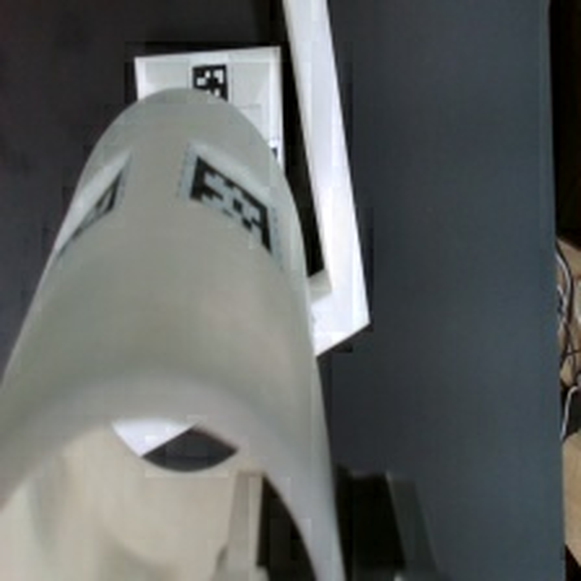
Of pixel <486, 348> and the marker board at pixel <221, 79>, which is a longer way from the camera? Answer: Pixel <486, 348>
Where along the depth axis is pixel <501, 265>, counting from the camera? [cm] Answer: 30.0 cm
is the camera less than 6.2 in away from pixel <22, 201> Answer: No
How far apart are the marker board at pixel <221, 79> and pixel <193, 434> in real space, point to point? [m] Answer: 0.141 m
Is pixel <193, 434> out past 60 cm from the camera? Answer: No
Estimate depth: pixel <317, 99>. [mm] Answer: 236 mm
